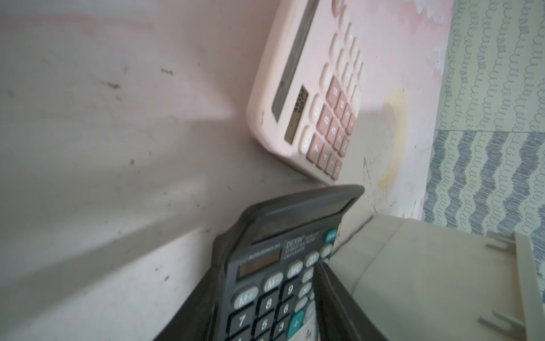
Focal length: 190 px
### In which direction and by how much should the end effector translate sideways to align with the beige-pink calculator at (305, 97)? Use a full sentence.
To line the gripper up with the beige-pink calculator at (305, 97), it needs to move 2.3 centimetres to the right.

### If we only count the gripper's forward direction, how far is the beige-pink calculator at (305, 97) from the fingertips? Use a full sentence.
The axial distance from the jaws to the beige-pink calculator at (305, 97) is 6.1 centimetres.

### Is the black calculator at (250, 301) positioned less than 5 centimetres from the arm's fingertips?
yes

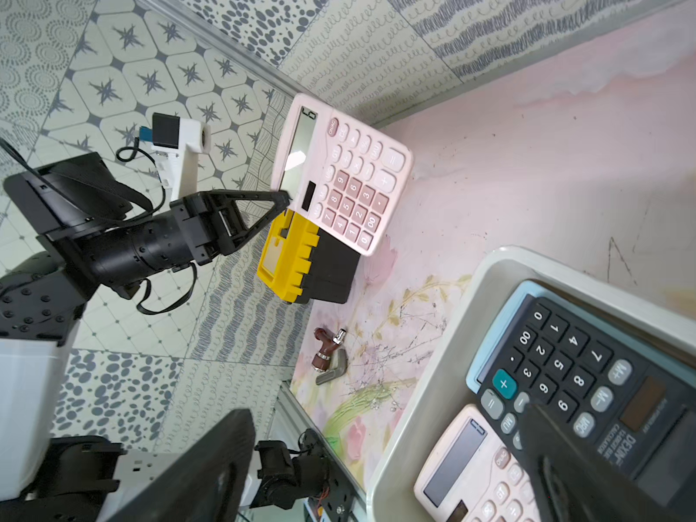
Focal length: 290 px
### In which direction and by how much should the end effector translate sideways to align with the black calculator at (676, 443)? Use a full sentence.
To line the gripper up with the black calculator at (676, 443), it needs to move 16.8 centimetres to the right.

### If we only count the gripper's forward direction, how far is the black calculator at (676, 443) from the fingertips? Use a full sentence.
The axial distance from the jaws to the black calculator at (676, 443) is 4.5 centimetres.

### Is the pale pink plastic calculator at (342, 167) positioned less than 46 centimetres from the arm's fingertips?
yes

